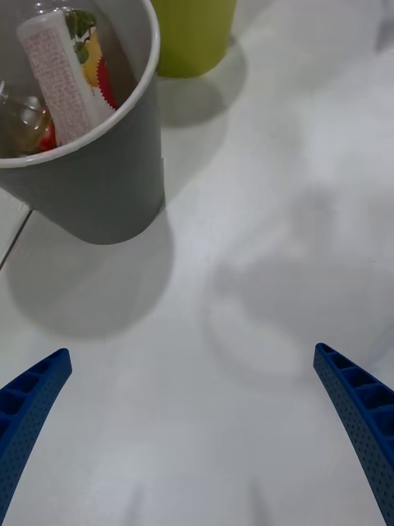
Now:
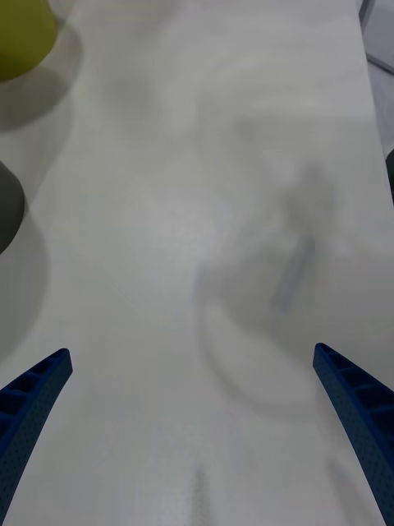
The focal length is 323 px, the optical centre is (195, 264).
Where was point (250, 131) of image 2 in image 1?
[378, 209]
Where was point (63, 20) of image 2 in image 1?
[235, 39]
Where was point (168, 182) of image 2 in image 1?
[295, 229]
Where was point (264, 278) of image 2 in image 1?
[356, 342]
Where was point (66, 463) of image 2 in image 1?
[152, 437]
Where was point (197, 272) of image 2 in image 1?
[301, 317]
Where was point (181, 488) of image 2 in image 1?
[243, 489]
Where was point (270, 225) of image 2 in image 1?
[373, 299]
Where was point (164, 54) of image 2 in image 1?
[320, 108]
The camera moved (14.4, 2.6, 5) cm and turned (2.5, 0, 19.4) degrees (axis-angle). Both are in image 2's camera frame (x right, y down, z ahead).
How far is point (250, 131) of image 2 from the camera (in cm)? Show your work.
Match in image 1: (378, 209)
Lens distortion: small
Corrected for the turn = (378, 209) rotated by (-2.5, 0, -19.4) degrees = (350, 166)
Parallax in x = 350 - 250 = 100 px
Pixels from centre = 350 - 195 = 155 px
Depth = (focal length * move right - pixels from centre * move ahead) / parallax = (323 * 14.4 - 155 * 5) / 100 = (4651.2 - 775) / 100 = 3876.2 / 100 = 38.8 cm
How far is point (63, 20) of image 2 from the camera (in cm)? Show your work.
Match in image 1: (235, 39)
Lens distortion: small
Corrected for the turn = (235, 39) rotated by (-2.5, 0, -19.4) degrees = (161, 59)
Parallax in x = 161 - 63 = 98 px
Pixels from centre = 161 - 195 = -34 px
Depth = (focal length * move right - pixels from centre * move ahead) / parallax = (323 * 14.4 - (-34) * 5) / 98 = (4651.2 - (-170)) / 98 = 4821.2 / 98 = 49.2 cm
